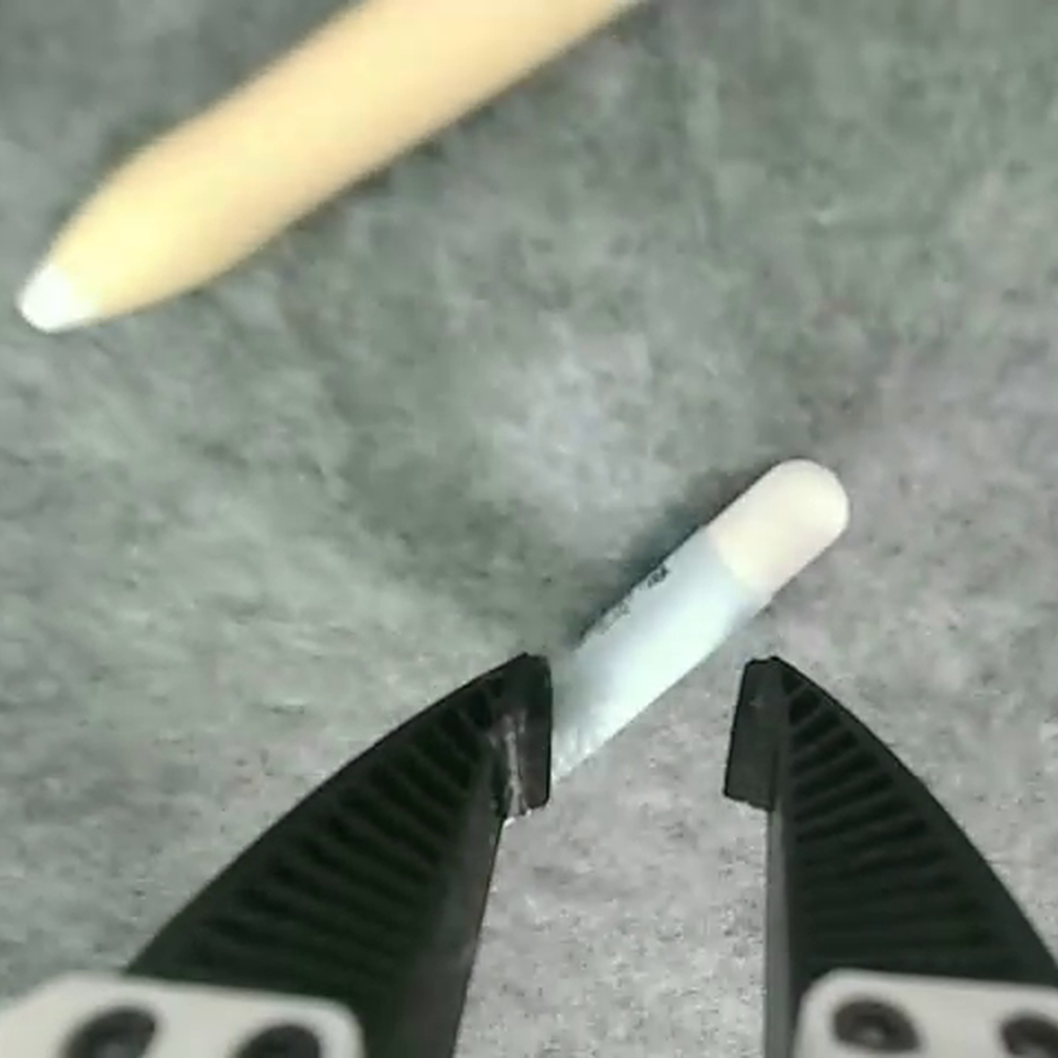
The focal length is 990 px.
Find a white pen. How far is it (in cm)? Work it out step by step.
Location: (679, 607)
Endpoints: (553, 726), (836, 476)
Size in pixels = sqrt((836 - 553)**2 + (726 - 476)**2) = 378 px
True size ~ 4.6 cm
Depth = focal length * true size / size in pixels = 990 * 4.6 / 378 = 12.0 cm
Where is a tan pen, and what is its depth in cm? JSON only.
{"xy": [305, 122], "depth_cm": 8.1}
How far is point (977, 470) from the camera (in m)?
0.124
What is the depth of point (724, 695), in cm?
14.0
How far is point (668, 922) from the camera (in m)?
0.169
